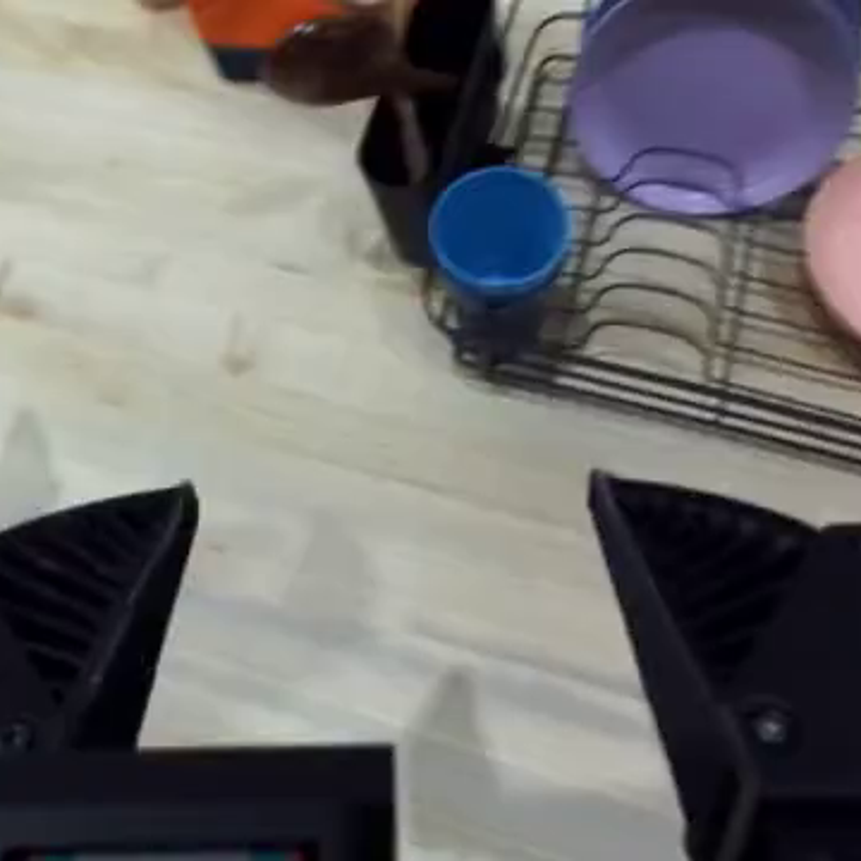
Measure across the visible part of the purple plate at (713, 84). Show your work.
Actual size ≈ 17.3 cm
Opposite edges: (570, 107), (855, 107)
Size in pixels = 855 - 570 = 285 px
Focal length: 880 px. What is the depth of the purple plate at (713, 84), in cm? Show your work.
Depth = focal length · actual size / size in pixels = 880 · 17.3 / 285 = 53.4 cm
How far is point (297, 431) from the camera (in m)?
0.599
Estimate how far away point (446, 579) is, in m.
0.555
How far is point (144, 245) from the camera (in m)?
0.663
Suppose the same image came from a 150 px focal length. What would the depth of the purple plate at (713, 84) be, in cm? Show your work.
Depth = focal length · actual size / size in pixels = 150 · 17.3 / 285 = 9.1 cm
